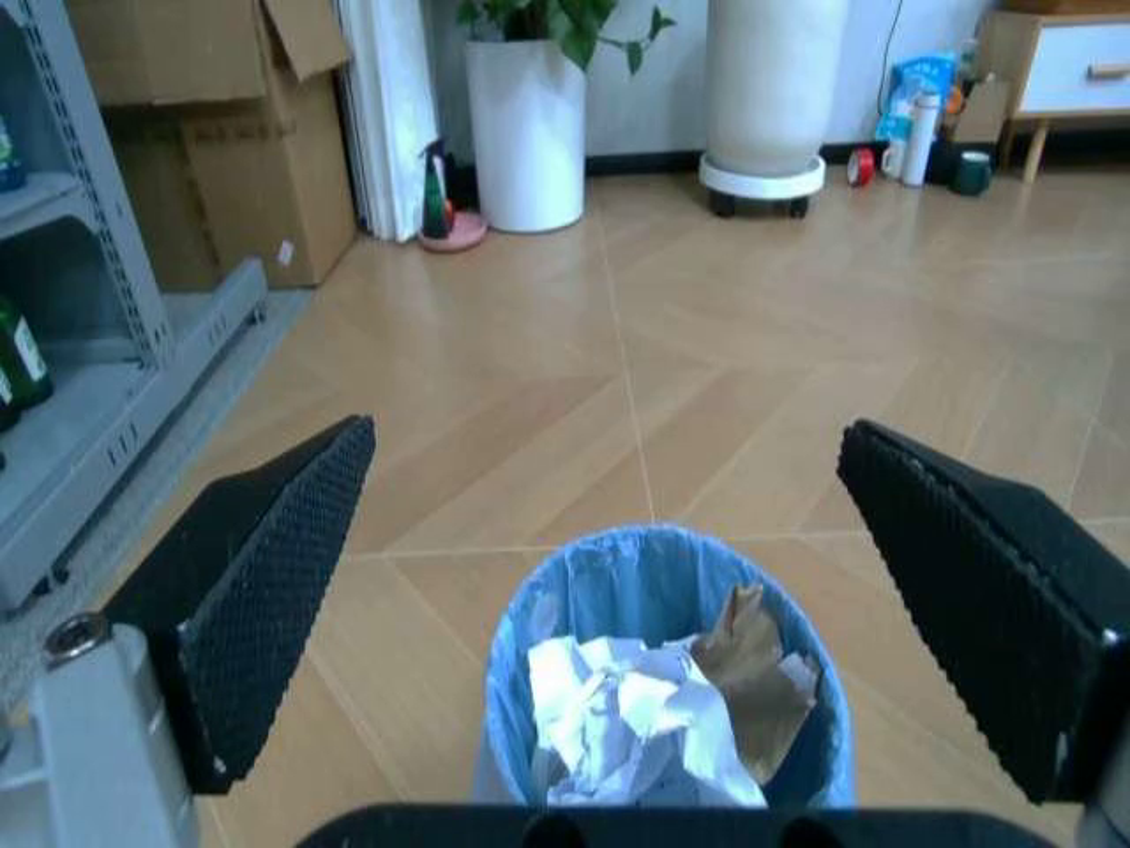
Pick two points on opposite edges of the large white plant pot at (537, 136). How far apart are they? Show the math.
Actual size ≈ 33.3 cm
Endpoints: (474, 138), (583, 135)
Apparent size = √((583 - 474)² + (138 - 135)²) = 109 px
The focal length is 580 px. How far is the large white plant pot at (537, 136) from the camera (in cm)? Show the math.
Depth = focal length · actual size / apparent size = 580 · 33.3 / 109 = 177.2 cm
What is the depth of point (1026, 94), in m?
1.830
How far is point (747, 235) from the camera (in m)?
1.703
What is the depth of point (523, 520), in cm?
89.2
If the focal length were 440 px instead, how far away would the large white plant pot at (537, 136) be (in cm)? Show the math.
Depth = focal length · actual size / apparent size = 440 · 33.3 / 109 = 134.4 cm
